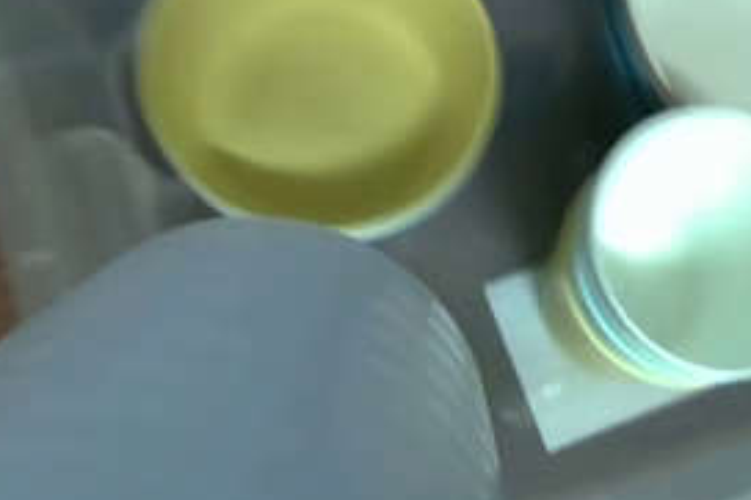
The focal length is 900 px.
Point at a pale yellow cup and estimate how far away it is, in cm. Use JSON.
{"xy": [318, 56], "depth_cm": 34.8}
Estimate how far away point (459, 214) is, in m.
0.37
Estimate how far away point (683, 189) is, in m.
0.27
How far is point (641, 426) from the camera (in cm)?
36.7
